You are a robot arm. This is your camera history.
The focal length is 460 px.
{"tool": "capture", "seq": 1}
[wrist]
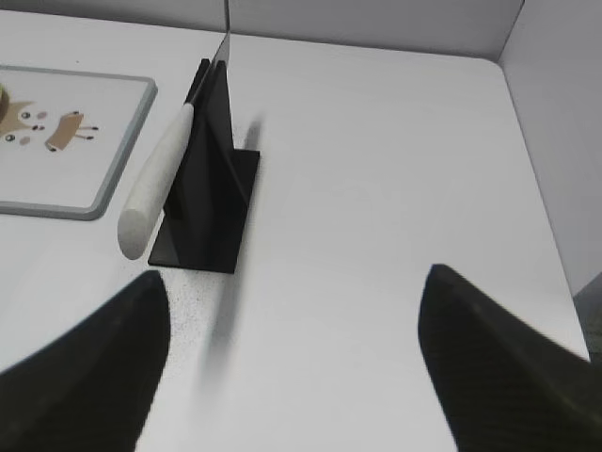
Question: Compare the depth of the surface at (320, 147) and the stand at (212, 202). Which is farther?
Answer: the surface at (320, 147)

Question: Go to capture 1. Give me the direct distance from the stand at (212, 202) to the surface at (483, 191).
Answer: about 27.8 centimetres

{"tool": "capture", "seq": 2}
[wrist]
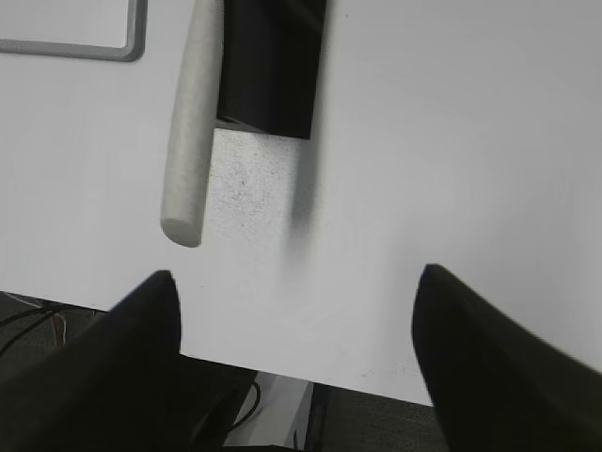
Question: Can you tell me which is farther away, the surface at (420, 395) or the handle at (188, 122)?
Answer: the surface at (420, 395)

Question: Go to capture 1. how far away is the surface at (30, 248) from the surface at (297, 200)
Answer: about 24.7 centimetres

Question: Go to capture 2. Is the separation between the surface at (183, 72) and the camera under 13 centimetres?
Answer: no

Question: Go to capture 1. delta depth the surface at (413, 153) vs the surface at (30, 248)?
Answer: about 9.7 centimetres

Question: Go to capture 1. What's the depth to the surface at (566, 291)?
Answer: about 41.1 centimetres

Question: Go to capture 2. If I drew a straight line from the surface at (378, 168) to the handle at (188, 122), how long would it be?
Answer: about 17.0 centimetres

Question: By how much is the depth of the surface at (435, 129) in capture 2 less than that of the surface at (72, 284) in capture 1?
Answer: 6.2 centimetres

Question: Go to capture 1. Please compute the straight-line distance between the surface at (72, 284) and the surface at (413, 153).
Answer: about 36.3 centimetres

